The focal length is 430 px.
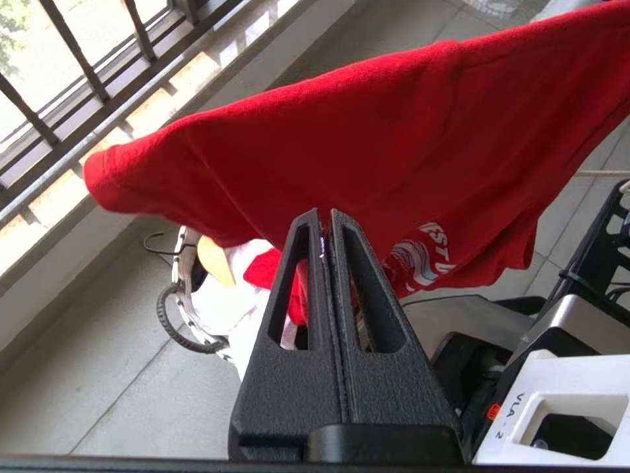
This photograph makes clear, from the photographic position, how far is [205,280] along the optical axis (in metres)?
0.741

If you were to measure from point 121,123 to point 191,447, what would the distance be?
2.379 feet

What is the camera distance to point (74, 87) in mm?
826

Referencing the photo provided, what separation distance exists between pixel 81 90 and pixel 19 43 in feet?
0.507

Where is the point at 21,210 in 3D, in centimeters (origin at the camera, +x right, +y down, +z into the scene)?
(-57.7, -5.1, 79.8)

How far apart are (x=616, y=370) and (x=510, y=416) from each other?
0.148 metres

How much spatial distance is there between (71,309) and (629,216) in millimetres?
1127

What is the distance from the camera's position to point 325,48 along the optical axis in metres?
1.328

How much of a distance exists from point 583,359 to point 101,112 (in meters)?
0.883

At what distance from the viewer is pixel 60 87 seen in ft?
2.620

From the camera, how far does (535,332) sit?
58.9 cm

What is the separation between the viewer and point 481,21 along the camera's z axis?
4.593 ft

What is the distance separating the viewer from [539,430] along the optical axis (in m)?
0.523

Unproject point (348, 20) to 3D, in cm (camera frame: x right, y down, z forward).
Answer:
(10.3, -67.1, 134.2)

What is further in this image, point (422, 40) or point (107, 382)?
point (422, 40)

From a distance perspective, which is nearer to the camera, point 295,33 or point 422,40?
point 295,33

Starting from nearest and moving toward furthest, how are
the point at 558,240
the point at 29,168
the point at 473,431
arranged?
the point at 473,431, the point at 29,168, the point at 558,240

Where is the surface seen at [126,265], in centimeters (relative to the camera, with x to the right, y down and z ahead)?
(-48.1, 7.5, 105.5)

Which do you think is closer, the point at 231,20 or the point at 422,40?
the point at 231,20

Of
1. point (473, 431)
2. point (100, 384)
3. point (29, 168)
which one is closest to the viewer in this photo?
point (473, 431)

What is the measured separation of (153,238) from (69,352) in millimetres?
338

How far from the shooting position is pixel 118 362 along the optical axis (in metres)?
0.968

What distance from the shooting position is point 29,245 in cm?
77.3
